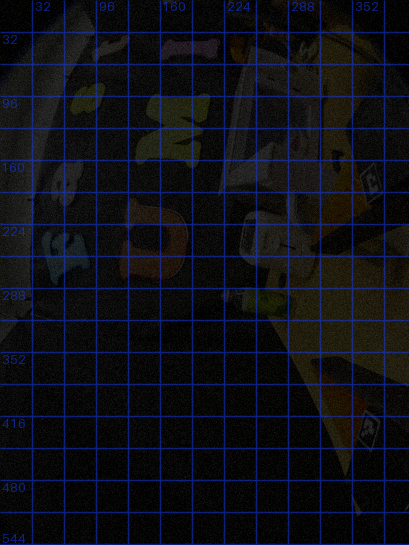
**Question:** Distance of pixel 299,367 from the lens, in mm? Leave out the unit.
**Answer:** 422

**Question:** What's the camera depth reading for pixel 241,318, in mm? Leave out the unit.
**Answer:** 897

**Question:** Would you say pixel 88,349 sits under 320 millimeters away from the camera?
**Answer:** no

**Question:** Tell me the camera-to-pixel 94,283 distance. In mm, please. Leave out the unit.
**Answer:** 892

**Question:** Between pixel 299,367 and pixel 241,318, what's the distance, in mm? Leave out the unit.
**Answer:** 479

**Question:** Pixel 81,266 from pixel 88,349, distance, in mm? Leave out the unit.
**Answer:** 372

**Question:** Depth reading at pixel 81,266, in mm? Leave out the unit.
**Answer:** 889

